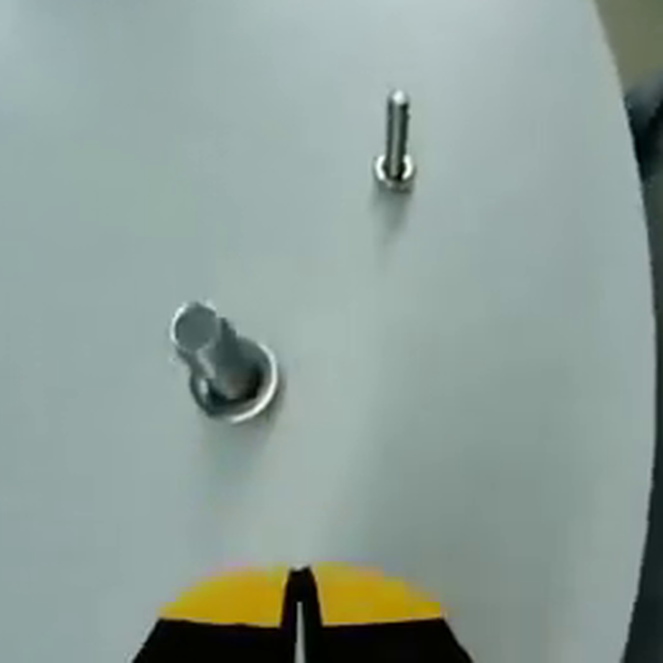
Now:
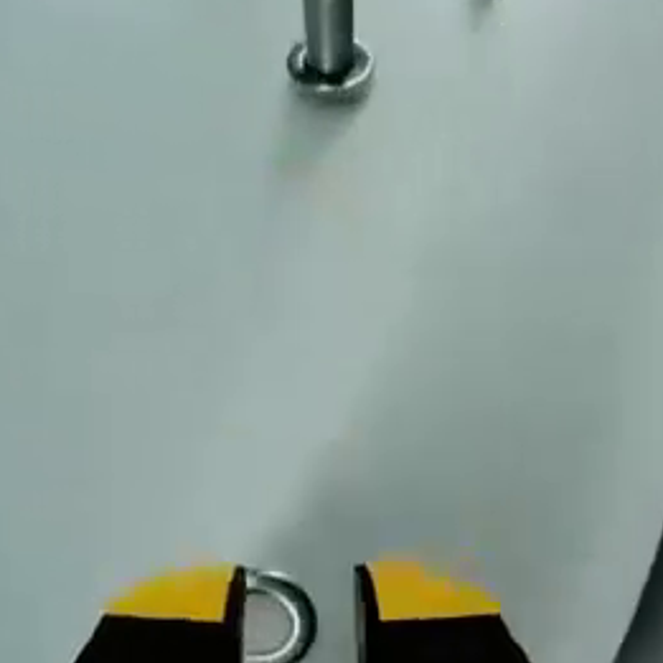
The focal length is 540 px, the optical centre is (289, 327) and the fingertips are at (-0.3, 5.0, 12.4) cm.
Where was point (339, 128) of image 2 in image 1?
[258, 443]
